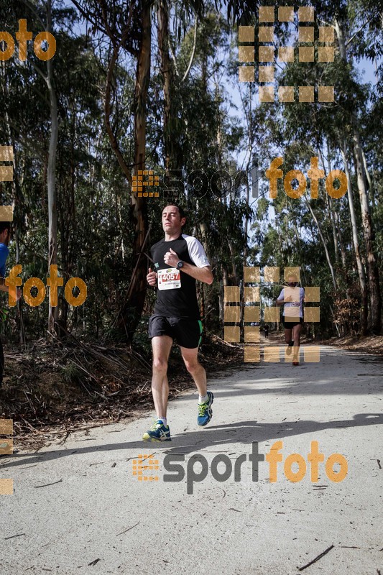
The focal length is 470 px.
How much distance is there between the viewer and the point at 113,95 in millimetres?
9039

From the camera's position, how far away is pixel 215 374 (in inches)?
316

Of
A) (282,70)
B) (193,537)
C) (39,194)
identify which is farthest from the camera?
(282,70)

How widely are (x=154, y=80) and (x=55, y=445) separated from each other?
8809 millimetres

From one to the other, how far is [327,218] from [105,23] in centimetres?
2499

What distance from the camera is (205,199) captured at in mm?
10805

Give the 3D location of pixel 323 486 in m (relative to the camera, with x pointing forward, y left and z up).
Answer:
(2.54, -0.71, -1.07)

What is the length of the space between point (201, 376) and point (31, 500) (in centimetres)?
184

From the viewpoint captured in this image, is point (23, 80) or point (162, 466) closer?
point (162, 466)

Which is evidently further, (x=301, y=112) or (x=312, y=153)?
(x=312, y=153)

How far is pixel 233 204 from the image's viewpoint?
11094 millimetres

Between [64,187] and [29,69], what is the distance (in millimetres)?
2296

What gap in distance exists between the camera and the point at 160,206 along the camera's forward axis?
10.0m

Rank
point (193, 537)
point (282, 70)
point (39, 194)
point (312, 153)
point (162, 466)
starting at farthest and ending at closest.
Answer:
point (312, 153), point (282, 70), point (39, 194), point (162, 466), point (193, 537)

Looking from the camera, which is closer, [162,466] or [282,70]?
[162,466]

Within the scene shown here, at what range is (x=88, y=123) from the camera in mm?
11273

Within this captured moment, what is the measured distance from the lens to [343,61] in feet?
56.0

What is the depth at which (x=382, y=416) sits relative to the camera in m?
4.05

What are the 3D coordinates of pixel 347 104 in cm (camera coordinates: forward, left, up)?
(1684, -556, 652)

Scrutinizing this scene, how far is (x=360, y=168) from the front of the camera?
1856cm

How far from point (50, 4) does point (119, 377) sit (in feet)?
21.1

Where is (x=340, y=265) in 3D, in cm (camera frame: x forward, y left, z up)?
(2733, -865, 127)

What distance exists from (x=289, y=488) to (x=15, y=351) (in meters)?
4.50
